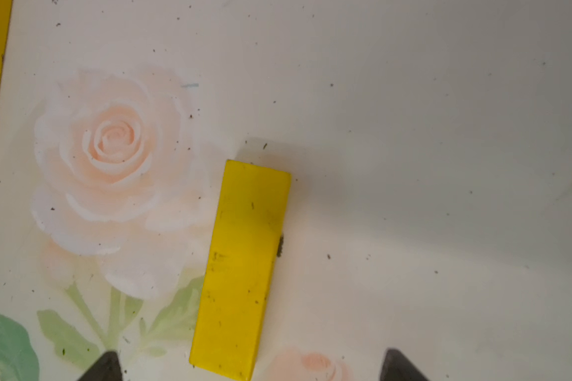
Q1. find the forward offset of the separate yellow block from the fingertips along the approach axis
Use m. Roughly is fine. Answer in JSON.
A1. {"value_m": 0.06}

Q2. Is the separate yellow block within 0.032 m of the gripper's line of approach? Answer in JSON.
A2. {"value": true}

